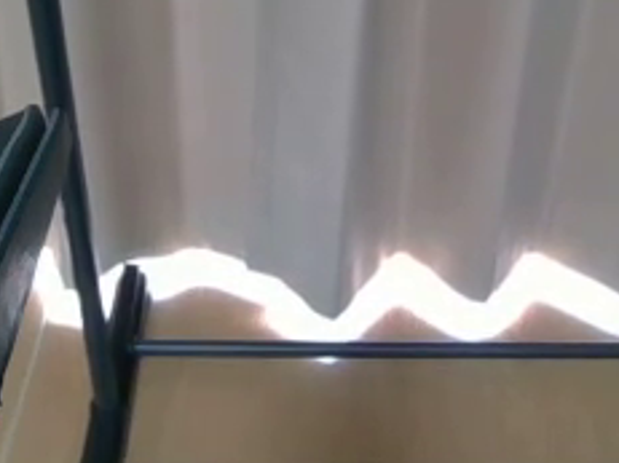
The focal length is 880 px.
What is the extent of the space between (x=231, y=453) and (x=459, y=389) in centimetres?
25.2

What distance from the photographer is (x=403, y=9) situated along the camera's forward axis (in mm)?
798

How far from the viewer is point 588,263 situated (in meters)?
1.006

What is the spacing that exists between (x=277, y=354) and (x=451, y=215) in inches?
9.66

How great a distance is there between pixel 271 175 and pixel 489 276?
27.9 cm

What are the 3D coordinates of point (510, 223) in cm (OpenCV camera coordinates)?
(21.9, -1.0, 96.1)

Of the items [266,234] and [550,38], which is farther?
[266,234]

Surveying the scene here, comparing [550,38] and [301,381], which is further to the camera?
[301,381]

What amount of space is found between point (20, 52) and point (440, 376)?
55.4cm

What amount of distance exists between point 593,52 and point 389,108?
203mm

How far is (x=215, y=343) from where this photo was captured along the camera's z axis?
3.223 feet

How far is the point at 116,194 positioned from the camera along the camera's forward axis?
37.45 inches

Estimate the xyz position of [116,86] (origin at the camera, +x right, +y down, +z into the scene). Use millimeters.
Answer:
(-192, -144, 855)

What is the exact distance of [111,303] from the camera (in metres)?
1.008

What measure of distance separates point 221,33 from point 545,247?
1.466 feet

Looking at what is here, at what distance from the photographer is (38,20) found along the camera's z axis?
589 mm

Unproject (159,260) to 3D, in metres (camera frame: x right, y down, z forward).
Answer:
(-0.181, 0.033, 1.048)

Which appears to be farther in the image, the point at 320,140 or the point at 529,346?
the point at 529,346

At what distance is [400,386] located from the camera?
0.953 meters

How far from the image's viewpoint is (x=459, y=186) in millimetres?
927

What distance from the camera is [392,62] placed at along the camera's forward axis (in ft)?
2.720
